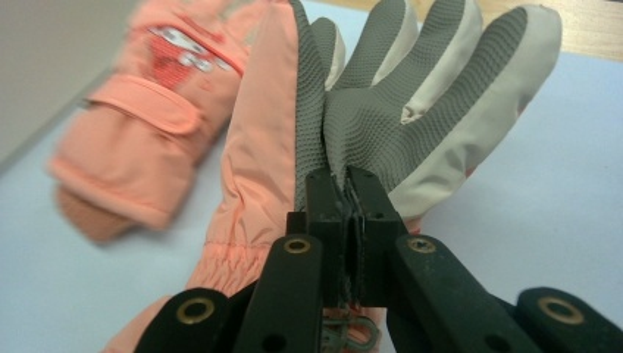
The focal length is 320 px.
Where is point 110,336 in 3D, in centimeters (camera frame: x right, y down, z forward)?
(-9.9, 7.9, 15.7)

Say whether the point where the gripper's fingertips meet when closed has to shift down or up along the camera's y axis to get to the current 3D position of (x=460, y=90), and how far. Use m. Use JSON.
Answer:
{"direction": "up", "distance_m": 0.034}

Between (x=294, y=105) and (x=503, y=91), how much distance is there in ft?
0.202

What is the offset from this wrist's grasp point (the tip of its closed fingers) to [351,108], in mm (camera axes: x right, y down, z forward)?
(6, -33, 1)

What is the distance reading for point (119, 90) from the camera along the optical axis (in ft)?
0.572

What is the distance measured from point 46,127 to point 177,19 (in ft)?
0.444

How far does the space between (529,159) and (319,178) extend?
13.8cm

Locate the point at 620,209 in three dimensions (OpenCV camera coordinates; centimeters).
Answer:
(15.0, 1.6, 15.3)

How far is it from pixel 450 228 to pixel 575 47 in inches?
6.98

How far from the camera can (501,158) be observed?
0.575 feet

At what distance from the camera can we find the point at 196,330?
0.051 meters

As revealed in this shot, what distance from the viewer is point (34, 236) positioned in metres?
0.195

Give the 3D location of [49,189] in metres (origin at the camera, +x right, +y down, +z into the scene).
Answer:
(-0.175, 0.008, 0.212)

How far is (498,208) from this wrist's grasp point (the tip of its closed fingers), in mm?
100

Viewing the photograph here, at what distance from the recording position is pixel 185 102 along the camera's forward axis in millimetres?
177

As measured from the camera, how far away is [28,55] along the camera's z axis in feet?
0.695

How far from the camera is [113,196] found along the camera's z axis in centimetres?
15.9

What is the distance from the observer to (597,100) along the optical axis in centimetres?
18.6

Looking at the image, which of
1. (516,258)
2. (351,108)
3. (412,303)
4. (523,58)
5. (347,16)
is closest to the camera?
(412,303)

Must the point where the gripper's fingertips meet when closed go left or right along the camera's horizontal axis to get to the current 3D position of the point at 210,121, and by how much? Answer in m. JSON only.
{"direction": "left", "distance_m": 0.067}

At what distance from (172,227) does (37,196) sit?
10.7 centimetres

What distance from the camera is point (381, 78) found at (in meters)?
0.124

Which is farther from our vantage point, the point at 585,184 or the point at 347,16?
the point at 347,16

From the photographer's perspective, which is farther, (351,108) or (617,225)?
(617,225)

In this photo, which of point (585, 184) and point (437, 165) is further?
point (585, 184)

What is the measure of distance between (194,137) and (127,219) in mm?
56

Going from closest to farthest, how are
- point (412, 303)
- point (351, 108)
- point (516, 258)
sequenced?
1. point (412, 303)
2. point (351, 108)
3. point (516, 258)
